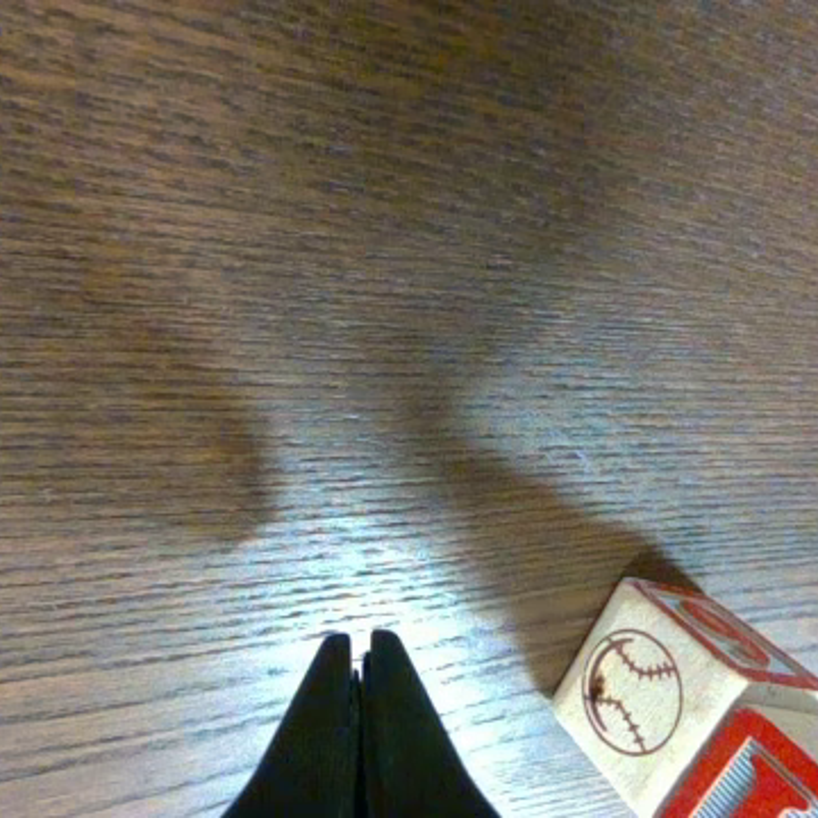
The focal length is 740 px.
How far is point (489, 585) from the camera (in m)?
0.13
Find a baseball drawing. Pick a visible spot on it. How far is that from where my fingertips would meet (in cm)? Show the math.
Where the fingertips would meet: pixel (360, 672), depth ≈ 9.5 cm
Baseball drawing: pixel (630, 671), depth ≈ 12.9 cm
Ahead = object depth - fingertip depth = 12.9 - 9.5 = 3.4 cm
Right of the fingertips ≈ 4.7 cm
Down from the fingertips ≈ 1.2 cm
Total distance = sqrt(ahead^2 + right^2 + down^2) = sqrt(3.4^2 + 4.7^2 + 1.2^2) = 5.9 cm
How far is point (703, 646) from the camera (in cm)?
12.0
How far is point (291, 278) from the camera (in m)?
0.09
